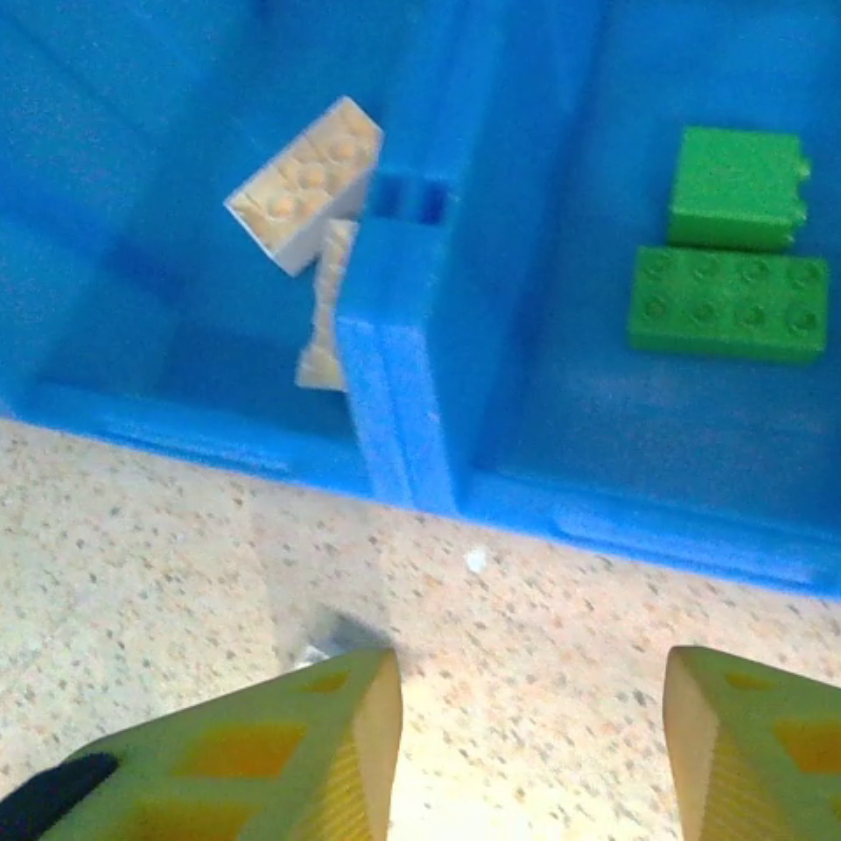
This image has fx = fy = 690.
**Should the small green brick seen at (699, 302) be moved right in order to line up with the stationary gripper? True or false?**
False

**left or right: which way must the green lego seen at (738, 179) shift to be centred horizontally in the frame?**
left

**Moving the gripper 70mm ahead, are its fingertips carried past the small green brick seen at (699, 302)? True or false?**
False

